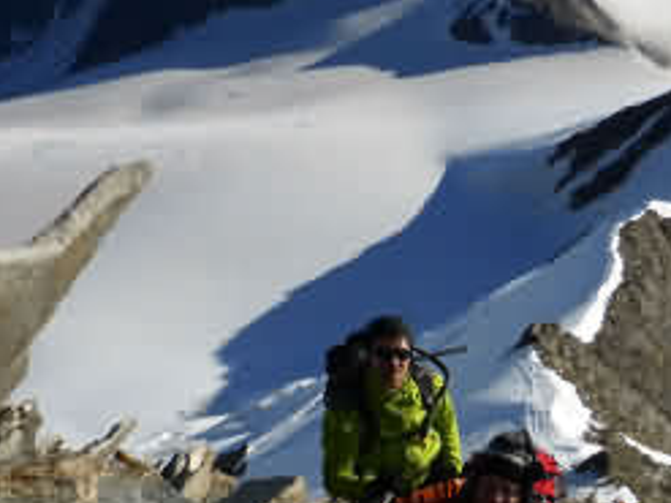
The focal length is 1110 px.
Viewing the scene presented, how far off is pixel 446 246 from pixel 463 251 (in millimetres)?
1661

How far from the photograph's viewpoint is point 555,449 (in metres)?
17.0

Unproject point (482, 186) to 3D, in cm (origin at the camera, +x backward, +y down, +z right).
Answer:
(-7920, -463, 1056)

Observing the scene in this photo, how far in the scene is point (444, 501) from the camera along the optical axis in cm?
777

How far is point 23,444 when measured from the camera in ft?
24.8

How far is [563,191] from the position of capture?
7032 cm

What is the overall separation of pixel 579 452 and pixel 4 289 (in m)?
12.0

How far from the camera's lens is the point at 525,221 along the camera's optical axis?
70746mm

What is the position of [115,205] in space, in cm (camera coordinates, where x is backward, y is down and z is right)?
(-806, -31, -154)

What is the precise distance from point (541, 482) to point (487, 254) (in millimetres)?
60317

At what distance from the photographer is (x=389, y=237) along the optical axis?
2825 inches

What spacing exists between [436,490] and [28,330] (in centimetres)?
300

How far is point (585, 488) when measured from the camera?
15.7 m

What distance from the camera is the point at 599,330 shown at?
23.2 metres

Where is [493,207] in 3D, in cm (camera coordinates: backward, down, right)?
(-7488, -292, 1074)

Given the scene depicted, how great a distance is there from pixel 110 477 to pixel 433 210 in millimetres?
70986

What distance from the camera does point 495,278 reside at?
62.1m
